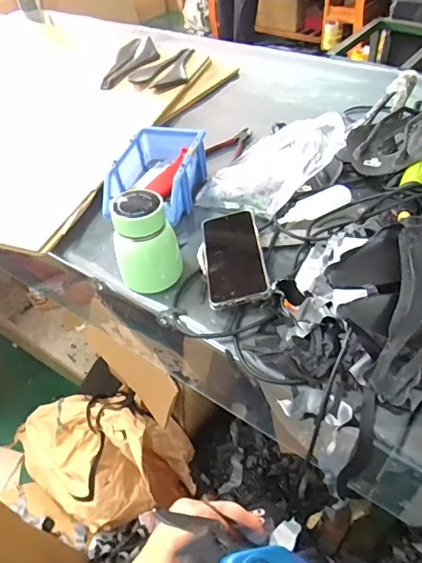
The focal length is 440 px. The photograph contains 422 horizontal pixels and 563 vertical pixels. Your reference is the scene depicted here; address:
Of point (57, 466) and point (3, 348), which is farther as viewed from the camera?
point (3, 348)

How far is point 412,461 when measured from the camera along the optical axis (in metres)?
0.425

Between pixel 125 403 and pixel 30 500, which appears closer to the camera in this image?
pixel 125 403

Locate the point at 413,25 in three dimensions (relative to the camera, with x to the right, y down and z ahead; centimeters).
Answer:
(111.1, -140.4, 240.7)

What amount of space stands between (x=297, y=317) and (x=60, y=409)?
76.7 cm

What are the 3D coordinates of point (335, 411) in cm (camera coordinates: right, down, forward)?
(12.9, 13.5, 45.5)

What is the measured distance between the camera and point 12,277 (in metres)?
1.532

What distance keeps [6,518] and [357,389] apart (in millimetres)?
636

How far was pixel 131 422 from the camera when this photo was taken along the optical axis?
94.7 centimetres

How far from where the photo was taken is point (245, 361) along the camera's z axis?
0.507m

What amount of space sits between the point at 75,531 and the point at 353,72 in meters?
1.314

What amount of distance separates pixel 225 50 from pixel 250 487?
1.064m

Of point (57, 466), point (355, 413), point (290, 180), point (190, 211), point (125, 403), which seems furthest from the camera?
point (57, 466)

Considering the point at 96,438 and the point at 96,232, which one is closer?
the point at 96,232

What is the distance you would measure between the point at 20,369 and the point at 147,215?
1.304m

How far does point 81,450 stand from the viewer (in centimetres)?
107.1

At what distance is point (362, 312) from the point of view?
0.450 m

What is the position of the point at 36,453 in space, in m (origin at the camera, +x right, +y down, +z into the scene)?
(-0.478, 0.471, 1.200)

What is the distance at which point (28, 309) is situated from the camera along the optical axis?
150.7 cm

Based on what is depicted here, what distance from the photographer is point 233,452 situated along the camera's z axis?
107.1 centimetres

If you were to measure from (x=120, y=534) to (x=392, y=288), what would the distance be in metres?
1.021

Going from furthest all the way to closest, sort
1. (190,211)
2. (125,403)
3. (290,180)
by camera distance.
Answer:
(125,403), (190,211), (290,180)

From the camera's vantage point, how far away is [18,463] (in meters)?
1.282
